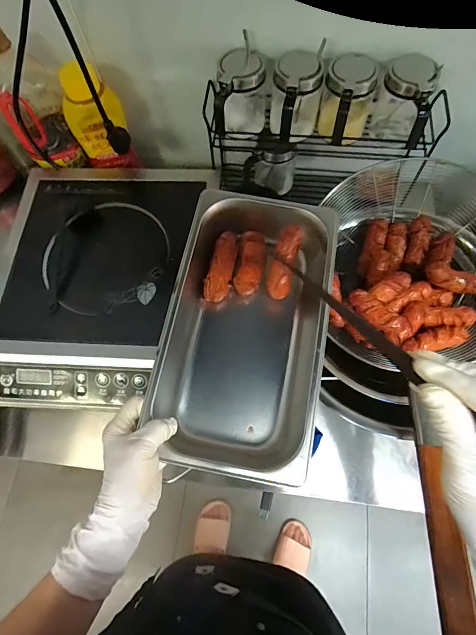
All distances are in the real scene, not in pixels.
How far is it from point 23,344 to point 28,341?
11 mm

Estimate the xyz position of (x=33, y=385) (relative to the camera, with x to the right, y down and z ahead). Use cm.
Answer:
(-30.5, 10.0, 55.6)

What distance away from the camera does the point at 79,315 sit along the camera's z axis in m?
0.568

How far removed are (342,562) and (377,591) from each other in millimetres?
116

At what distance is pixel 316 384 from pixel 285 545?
1.006 meters

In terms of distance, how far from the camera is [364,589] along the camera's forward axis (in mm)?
1134

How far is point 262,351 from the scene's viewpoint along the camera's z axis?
1.548ft

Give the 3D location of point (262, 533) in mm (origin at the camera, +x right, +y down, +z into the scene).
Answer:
(78, 698, 1209)

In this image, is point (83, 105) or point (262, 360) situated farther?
point (83, 105)

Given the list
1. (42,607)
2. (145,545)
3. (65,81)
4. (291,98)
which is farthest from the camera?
(145,545)

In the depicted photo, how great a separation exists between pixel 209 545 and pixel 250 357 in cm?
97.8

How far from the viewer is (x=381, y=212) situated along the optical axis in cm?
61.1

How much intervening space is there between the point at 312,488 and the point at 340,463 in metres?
0.093

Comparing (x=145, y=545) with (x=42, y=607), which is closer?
(x=42, y=607)

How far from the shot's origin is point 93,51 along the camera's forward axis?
0.616 meters

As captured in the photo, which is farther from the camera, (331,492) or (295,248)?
(331,492)

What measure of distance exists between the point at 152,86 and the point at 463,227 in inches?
22.38

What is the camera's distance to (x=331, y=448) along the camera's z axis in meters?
0.878

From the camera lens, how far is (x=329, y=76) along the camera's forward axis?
538 mm

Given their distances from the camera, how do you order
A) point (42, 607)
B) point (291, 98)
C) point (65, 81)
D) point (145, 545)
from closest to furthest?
1. point (42, 607)
2. point (291, 98)
3. point (65, 81)
4. point (145, 545)

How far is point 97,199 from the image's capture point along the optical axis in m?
0.655

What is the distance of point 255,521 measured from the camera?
1.209 m

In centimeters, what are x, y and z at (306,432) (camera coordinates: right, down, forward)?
(6.8, 11.5, 37.2)
